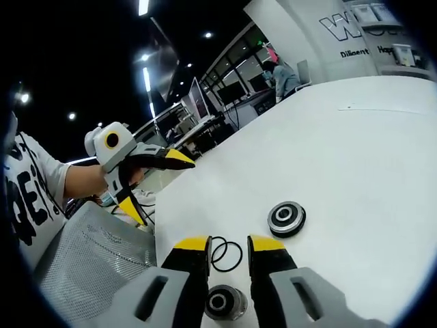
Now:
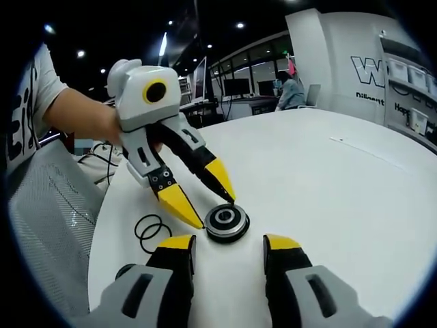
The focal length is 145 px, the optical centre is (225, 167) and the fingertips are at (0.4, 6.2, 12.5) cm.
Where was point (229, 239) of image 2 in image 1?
[291, 233]
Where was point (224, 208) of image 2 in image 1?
[282, 207]
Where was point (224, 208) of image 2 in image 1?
[282, 206]
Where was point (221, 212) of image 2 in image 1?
[280, 211]
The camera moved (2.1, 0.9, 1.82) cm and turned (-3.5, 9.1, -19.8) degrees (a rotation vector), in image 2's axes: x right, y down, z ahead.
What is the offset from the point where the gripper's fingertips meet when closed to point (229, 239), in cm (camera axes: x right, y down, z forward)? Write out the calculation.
Same point in image 1: (291, 233)
Lens distortion: too large to triangulate
Depth by eye: about 12.4 cm
Right of the camera: about 0.4 cm
Down from the camera: about 6.7 cm
Offset = (right, down, depth) - fingertips = (0.4, 6.7, 12.4) - (0.4, 6.2, 12.5) = (0.0, 0.5, -0.1) cm
Between the fingers? yes
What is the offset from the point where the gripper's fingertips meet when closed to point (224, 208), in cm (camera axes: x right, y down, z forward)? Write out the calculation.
Same point in image 1: (282, 207)
Lens distortion: too large to triangulate
Depth by eye: about 14.6 cm
Right of the camera: about 0.0 cm
Down from the camera: about 4.3 cm
Offset = (right, down, depth) - fingertips = (0.0, 4.3, 14.6) - (0.4, 6.2, 12.5) = (-0.4, -1.9, 2.1) cm
Between the fingers? no
